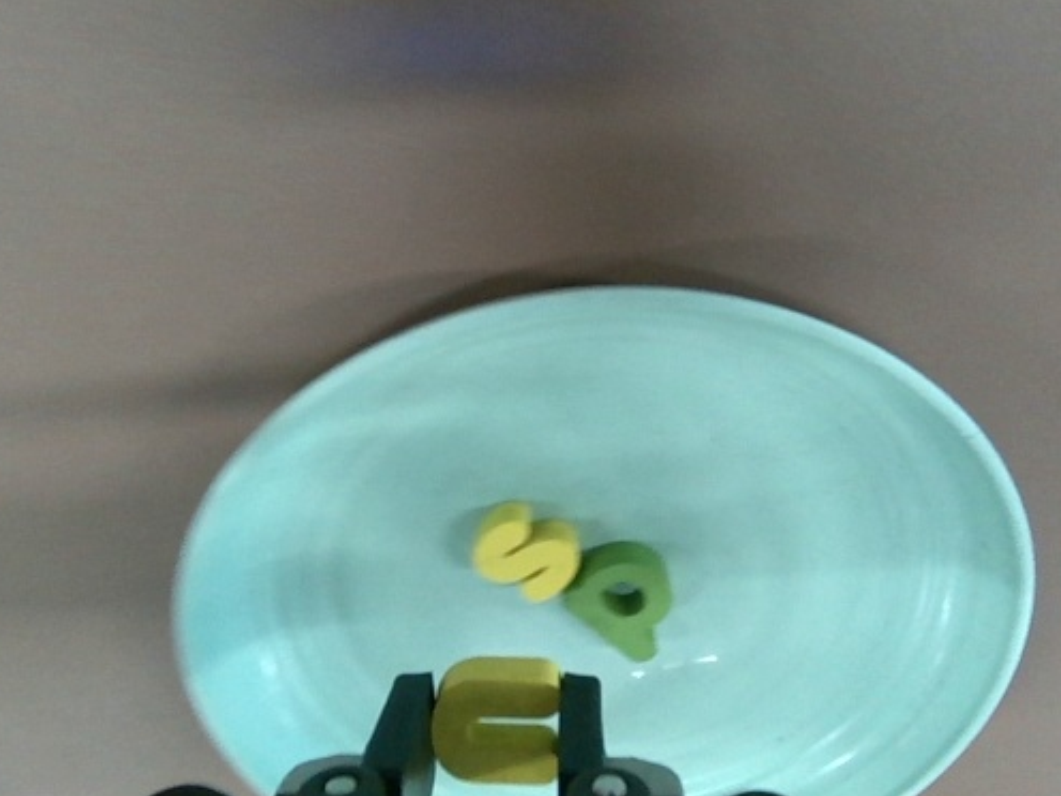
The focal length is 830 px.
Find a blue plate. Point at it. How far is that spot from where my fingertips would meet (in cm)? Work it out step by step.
Where the fingertips would meet: at (500, 728), depth ≈ 16.4 cm
Blue plate: at (833, 514), depth ≈ 19.8 cm
Forward = object depth − fingertip depth = 19.8 − 16.4 = 3.4 cm
Right of the fingertips ≈ 7.7 cm
Down from the fingertips ≈ -3.9 cm
Total distance = √(forward² + right² + down²) = √(3.4² + 7.7² + (-3.9)²) = 9.3 cm
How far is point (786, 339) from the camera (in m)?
0.162
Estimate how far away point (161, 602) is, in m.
0.218
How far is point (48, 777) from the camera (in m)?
0.256
